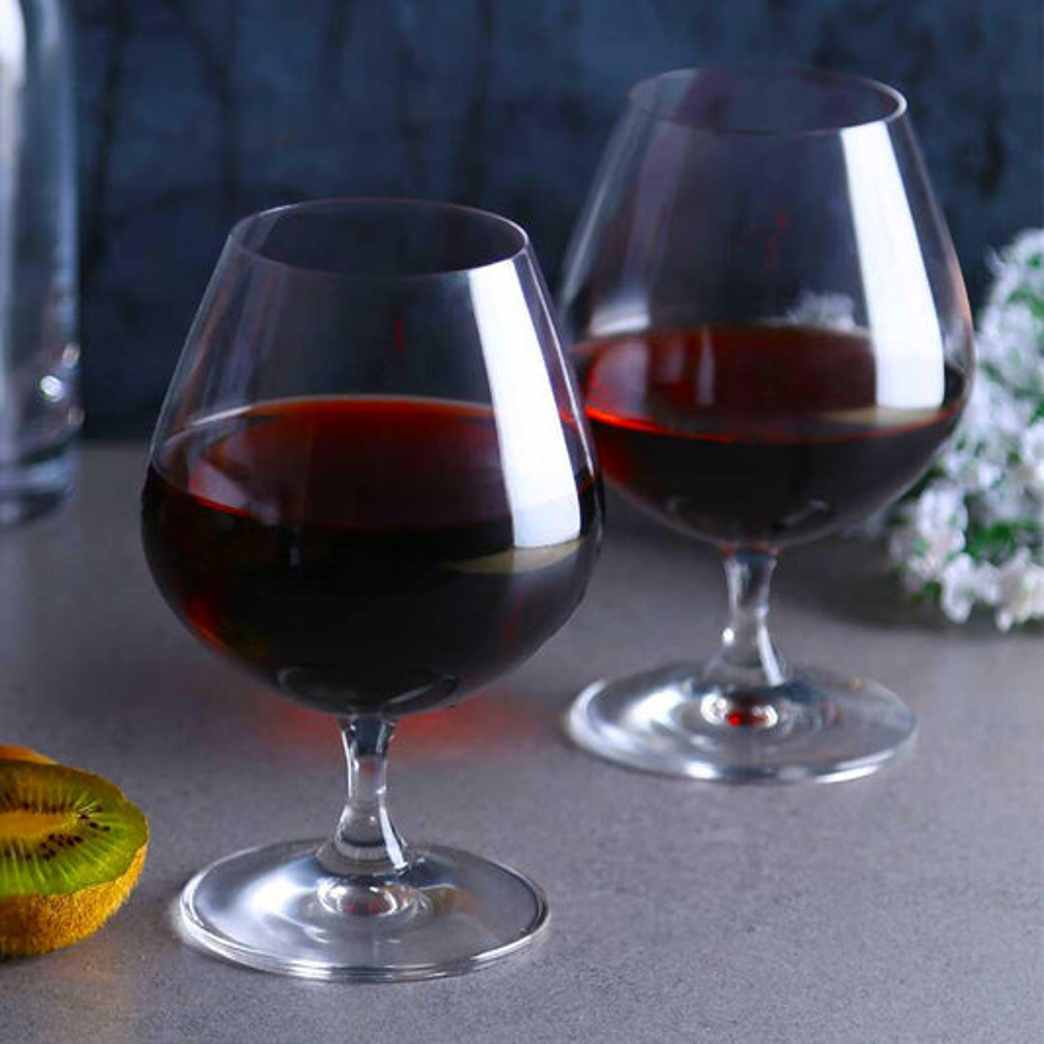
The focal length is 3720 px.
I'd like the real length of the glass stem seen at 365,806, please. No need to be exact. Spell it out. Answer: thirty-three millimetres
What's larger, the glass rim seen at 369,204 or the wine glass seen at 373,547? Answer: the wine glass
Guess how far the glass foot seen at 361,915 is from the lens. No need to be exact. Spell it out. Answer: seven hundred forty-six millimetres
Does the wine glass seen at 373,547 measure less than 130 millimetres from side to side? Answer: yes
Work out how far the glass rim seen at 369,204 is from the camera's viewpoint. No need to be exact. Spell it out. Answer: seven hundred forty-five millimetres
